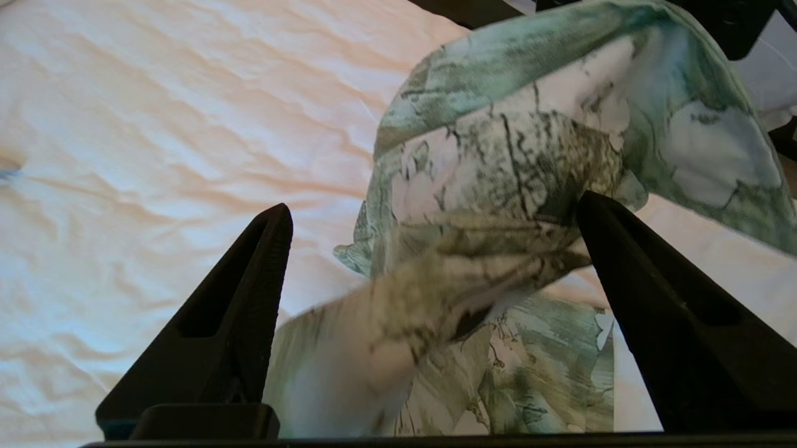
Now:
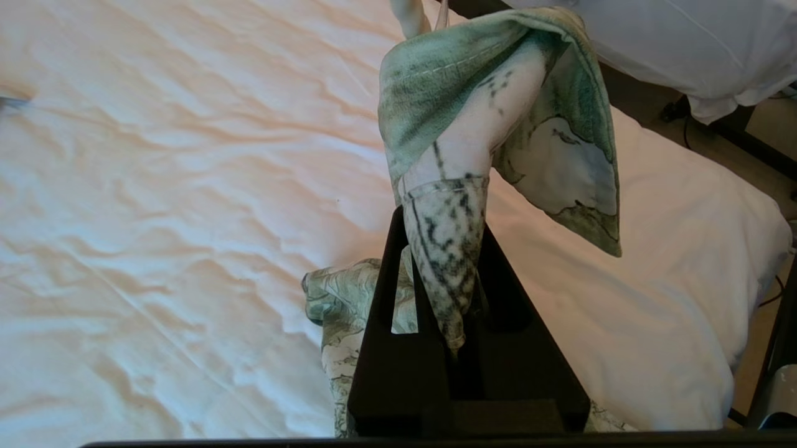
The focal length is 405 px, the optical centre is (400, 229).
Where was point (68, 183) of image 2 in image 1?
[62, 269]
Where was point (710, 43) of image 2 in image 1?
[762, 53]
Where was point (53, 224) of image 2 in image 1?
[44, 320]
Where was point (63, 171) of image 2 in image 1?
[55, 254]
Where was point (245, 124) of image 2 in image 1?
[260, 186]
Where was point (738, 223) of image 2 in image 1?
out of view
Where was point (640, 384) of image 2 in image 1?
out of view
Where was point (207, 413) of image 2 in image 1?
out of view
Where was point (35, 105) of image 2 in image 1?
[25, 174]
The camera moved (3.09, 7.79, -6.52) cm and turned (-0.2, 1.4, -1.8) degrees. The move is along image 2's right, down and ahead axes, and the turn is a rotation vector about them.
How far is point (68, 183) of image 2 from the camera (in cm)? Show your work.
Match in image 1: (62, 269)
Lens distortion: small
Corrected for the turn = (62, 269) rotated by (0.2, -1.4, 1.8) degrees = (44, 257)
Disparity in y = 257 − 183 = 74 px
Pixels from centre = 257 − 229 = 28 px
Depth = (focal length × move down − pixels from centre × move ahead) / disparity = (405 × 7.79 − 28 × (-6.52)) / 74 = (3154.95 − (-182.56)) / 74 = 3337.51 / 74 = 45.1 cm
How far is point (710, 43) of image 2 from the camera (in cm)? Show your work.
Match in image 1: (762, 53)
Lens distortion: small
Corrected for the turn = (762, 53) rotated by (0.2, -1.4, 1.8) degrees = (750, 66)
Disparity in x = 750 − 710 = 40 px
Pixels from centre = 750 − 400 = 350 px
Depth = (focal length × move right − pixels from centre × move ahead) / disparity = (405 × 3.09 − 350 × (-6.52)) / 40 = (1251.45 − (-2282)) / 40 = 3533.45 / 40 = 88.3 cm
